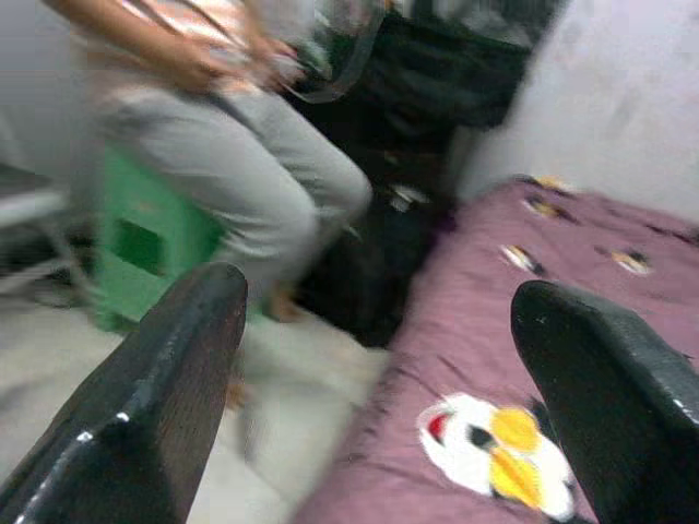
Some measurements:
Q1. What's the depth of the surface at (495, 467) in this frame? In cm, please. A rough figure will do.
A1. 48 centimetres

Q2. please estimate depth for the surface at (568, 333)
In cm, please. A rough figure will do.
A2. 8 centimetres

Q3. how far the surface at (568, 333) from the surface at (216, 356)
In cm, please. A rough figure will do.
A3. 6 centimetres

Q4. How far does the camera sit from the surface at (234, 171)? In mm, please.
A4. 785 millimetres

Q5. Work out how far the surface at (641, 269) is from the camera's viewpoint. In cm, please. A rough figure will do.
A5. 105 centimetres

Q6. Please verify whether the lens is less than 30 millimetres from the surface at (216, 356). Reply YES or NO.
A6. NO

